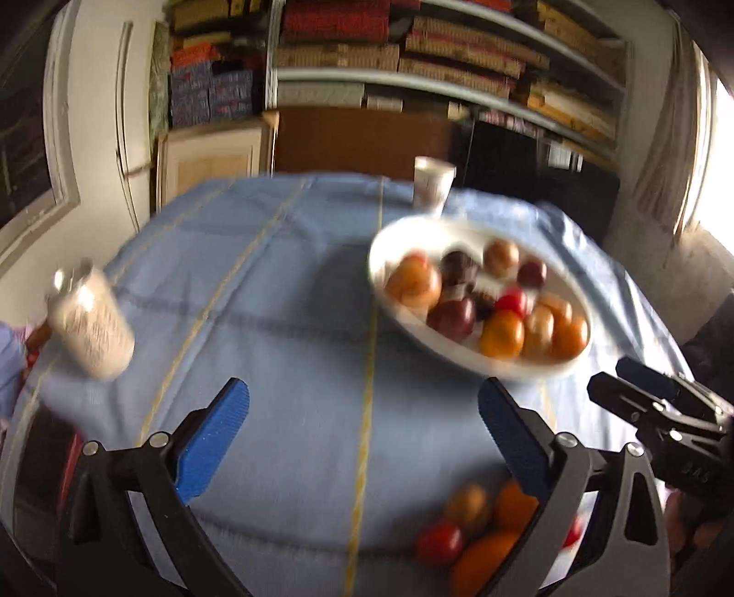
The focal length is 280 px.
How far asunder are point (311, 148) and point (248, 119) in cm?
35.1

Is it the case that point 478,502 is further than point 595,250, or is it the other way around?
point 595,250

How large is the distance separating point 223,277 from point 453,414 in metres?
0.259

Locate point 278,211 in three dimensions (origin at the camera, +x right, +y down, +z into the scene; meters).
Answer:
(-0.133, -0.146, 0.417)

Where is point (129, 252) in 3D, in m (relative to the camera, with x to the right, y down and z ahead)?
(-0.321, -0.070, 0.284)

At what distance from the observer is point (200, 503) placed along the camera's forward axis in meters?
0.118

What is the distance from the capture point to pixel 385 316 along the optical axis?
259 millimetres

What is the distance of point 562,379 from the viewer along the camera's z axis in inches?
8.48

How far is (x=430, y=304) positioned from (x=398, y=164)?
113.1 cm

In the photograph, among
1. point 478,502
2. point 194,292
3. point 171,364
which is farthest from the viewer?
point 194,292

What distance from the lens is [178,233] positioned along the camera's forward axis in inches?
13.21

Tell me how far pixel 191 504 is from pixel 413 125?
1.334m

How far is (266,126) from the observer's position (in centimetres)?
100.4

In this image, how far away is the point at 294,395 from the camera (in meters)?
0.190

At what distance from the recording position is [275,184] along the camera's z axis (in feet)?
1.690

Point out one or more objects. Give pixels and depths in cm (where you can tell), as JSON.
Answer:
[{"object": "white bowl", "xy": [390, 307], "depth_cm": 21.6}, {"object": "white cup", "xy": [431, 183], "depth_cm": 42.3}, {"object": "pale can", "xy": [91, 321]}, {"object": "tabletop", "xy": [284, 284], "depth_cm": 27.9}]

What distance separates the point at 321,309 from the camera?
0.845 ft
